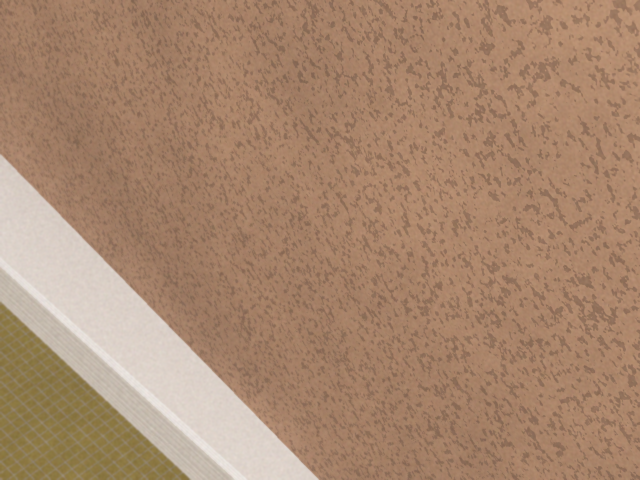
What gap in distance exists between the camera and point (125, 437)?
4.655 feet

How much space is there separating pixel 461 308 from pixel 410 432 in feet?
0.195

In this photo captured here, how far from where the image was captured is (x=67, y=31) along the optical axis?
1.224 ft

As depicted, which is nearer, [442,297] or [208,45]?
[442,297]

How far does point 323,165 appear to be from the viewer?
0.283 m

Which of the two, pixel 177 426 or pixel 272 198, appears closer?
pixel 272 198

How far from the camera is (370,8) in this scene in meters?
0.239

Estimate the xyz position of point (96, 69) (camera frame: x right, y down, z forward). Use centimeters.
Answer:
(-6.9, -5.2, 36.8)

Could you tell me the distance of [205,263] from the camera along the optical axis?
0.370 m

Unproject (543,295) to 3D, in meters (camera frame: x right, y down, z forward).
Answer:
(0.044, 0.011, 0.236)

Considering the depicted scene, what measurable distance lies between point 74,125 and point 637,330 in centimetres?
24.2

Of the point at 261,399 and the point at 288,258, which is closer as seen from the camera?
the point at 288,258

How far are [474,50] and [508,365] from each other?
0.074 meters

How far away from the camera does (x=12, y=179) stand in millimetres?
483

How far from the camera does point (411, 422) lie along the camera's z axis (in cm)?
30.7

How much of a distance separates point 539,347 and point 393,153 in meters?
0.051

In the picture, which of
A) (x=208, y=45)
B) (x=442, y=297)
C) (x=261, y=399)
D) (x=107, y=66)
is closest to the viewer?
(x=442, y=297)

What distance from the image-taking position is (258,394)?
0.385 m

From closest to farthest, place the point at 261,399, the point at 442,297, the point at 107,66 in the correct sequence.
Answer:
the point at 442,297 < the point at 107,66 < the point at 261,399

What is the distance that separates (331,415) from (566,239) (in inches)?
5.52

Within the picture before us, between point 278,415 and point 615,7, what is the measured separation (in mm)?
222

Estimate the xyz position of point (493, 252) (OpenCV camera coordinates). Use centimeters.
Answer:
(3.5, 0.3, 24.3)

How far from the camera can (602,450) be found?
9.63 inches
